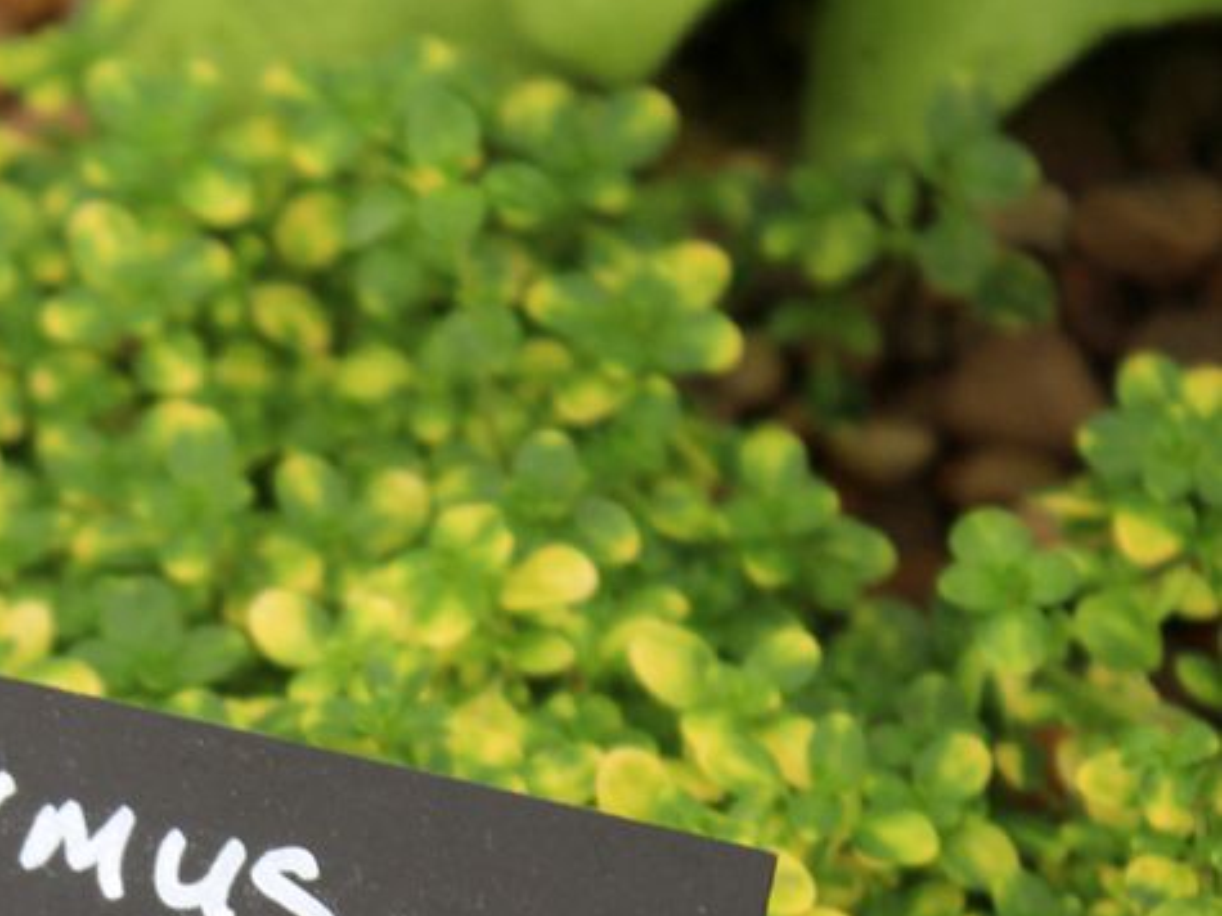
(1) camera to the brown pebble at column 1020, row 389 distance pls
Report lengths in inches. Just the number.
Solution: 15.6
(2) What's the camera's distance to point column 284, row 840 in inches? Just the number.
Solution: 11.6
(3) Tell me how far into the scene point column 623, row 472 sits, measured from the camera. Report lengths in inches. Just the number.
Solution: 14.2
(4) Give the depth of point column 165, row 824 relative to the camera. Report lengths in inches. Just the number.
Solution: 11.6
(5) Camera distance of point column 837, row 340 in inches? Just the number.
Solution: 15.6
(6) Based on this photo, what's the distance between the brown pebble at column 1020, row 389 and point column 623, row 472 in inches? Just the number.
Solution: 2.2
